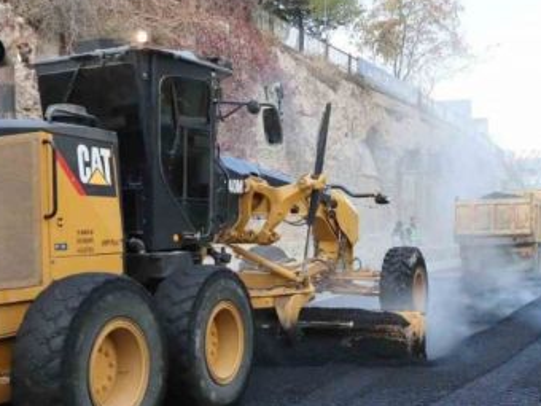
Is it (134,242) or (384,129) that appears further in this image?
(384,129)

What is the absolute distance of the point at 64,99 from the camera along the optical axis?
6.48 m

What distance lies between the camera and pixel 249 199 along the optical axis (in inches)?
322

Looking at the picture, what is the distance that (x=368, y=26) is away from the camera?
44317 mm

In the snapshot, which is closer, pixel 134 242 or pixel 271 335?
pixel 134 242

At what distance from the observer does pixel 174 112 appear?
6.56 m

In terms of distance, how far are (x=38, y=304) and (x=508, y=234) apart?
17.0 meters

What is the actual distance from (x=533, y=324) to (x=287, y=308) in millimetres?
4515

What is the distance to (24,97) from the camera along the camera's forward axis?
1539 centimetres

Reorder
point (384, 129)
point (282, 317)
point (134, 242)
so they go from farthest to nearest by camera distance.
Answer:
point (384, 129) → point (282, 317) → point (134, 242)

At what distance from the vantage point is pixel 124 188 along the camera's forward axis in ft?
20.8

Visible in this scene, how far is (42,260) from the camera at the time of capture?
201 inches

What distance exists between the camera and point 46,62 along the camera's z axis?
21.4ft

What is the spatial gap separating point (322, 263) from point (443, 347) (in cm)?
162

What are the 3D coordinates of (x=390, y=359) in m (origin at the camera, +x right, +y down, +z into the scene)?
(1.19, 1.55, 8.19)

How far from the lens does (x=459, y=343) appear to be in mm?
9293

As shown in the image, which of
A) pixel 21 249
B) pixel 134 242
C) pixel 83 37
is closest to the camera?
pixel 21 249

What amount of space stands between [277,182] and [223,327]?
8.95ft

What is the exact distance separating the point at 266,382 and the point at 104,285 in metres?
2.70

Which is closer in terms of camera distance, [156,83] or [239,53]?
[156,83]

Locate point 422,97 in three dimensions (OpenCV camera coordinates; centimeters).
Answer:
(763, -530, 4146)

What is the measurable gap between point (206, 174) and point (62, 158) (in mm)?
1942

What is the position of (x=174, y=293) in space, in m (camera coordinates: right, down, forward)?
(-0.69, 0.65, 5.80)
